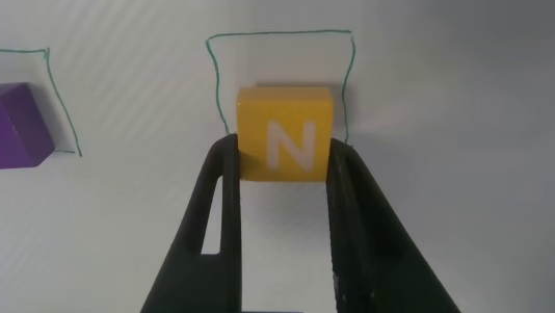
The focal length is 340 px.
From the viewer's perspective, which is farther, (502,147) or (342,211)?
(502,147)

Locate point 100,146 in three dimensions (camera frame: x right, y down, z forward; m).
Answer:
(-0.074, -0.004, 0.135)

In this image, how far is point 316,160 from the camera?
11.8cm

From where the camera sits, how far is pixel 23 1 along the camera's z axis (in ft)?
0.352

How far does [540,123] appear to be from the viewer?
13.3cm

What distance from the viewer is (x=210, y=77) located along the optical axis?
0.122 meters

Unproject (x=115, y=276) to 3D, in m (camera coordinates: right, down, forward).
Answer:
(-0.088, 0.065, 0.175)

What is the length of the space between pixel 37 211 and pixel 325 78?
5.72 inches

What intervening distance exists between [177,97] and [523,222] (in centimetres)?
16.0

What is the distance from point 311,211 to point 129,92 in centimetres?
9.1

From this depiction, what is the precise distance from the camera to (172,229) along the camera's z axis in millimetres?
158

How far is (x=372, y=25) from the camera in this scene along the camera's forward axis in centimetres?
11.4

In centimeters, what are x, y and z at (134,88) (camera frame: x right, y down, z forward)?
(-5.4, -2.5, 12.3)

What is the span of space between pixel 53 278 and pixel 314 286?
5.64 inches

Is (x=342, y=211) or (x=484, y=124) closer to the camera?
(x=342, y=211)

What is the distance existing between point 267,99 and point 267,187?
49 millimetres

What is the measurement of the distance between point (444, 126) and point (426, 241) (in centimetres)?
6.0

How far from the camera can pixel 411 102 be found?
12.8cm

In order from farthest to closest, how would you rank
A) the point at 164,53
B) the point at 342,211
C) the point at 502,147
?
the point at 502,147 → the point at 164,53 → the point at 342,211

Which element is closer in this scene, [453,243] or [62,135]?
[62,135]

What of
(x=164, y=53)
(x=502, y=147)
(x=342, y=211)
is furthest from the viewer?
(x=502, y=147)

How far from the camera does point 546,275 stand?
0.175m

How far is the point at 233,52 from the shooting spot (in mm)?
118
